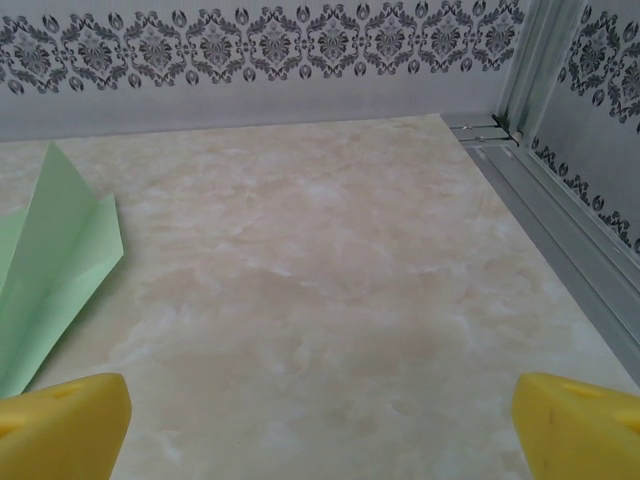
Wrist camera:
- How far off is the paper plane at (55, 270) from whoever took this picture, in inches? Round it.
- 10 in.
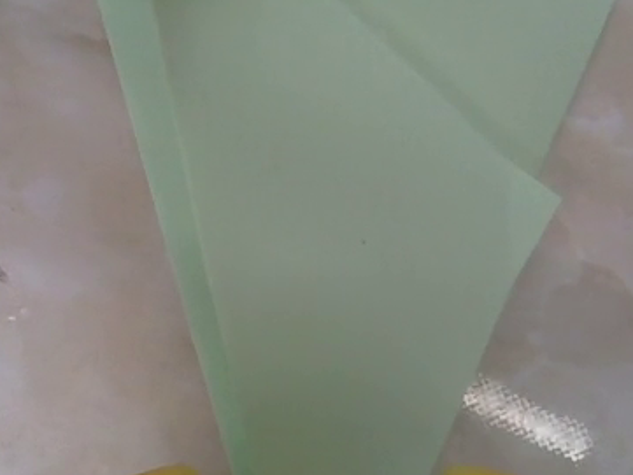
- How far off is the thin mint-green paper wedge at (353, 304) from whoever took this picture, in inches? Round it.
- 5 in.
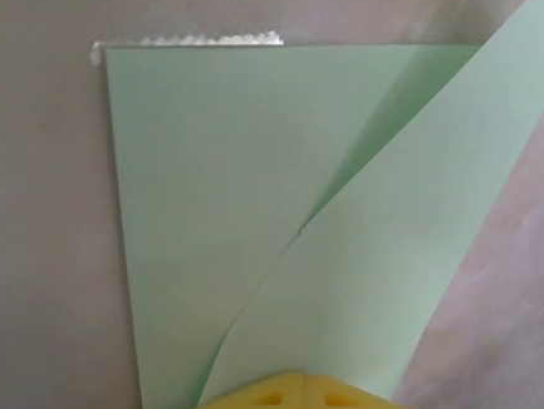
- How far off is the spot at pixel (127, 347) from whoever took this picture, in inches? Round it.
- 3 in.
